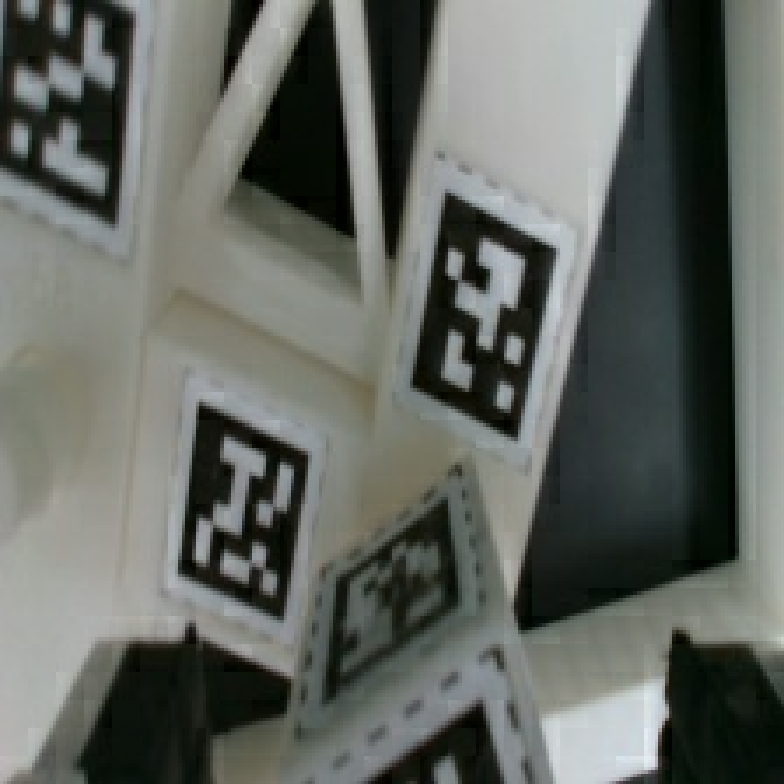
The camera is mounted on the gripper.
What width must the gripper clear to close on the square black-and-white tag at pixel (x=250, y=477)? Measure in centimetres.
2.4 cm

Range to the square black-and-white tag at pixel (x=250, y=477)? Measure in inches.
3.8 in

